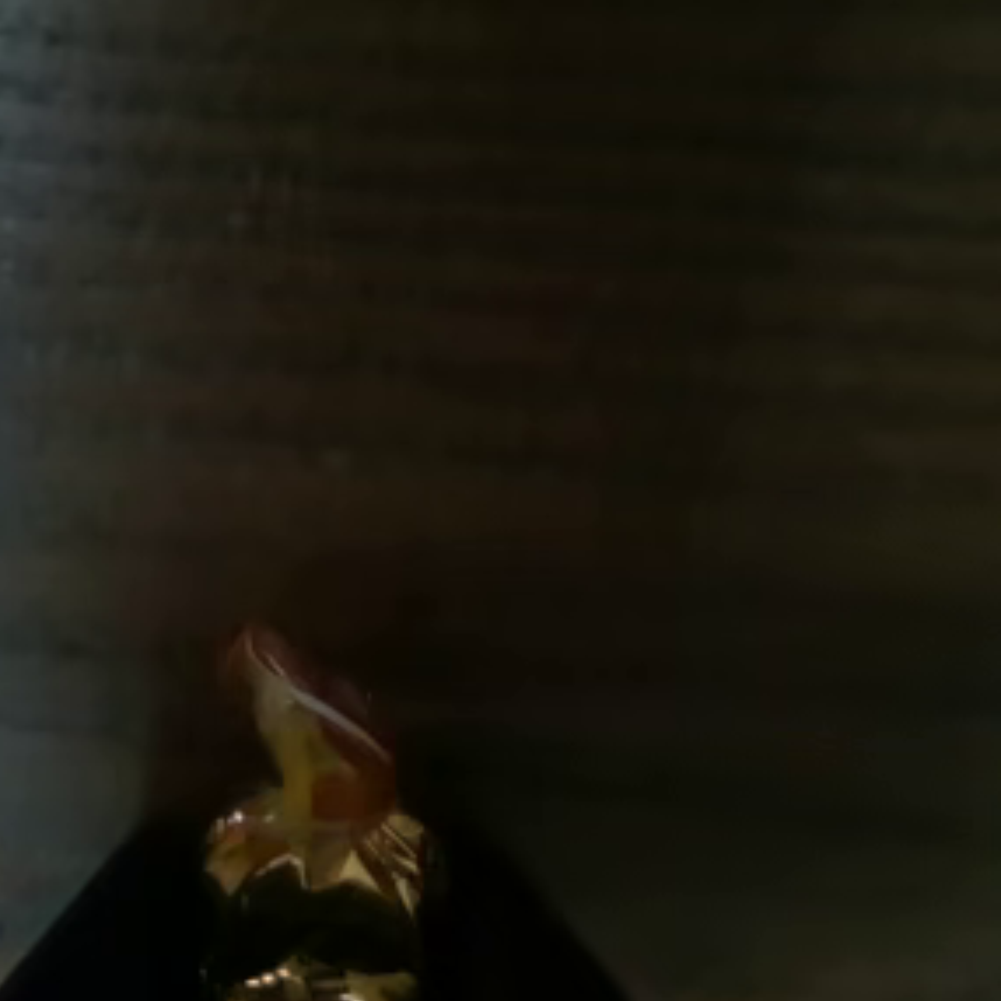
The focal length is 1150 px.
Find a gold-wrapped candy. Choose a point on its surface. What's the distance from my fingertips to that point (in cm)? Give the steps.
Where the fingertips would meet: at (337, 828), depth ~ 9.9 cm
Gold-wrapped candy: at (320, 852), depth ~ 8.4 cm
Ahead = object depth - fingertip depth = 8.4 - 9.9 = -1.5 cm
Right of the fingertips ~ -0.1 cm
Down from the fingertips ~ -0.3 cm
Distance = sqrt(ahead**2 + right**2 + down**2) = sqrt((-1.5)**2 + (-0.1)**2 + (-0.3)**2) = 1.5 cm
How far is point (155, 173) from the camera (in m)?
0.072
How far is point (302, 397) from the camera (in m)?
0.079
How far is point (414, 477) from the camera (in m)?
0.082
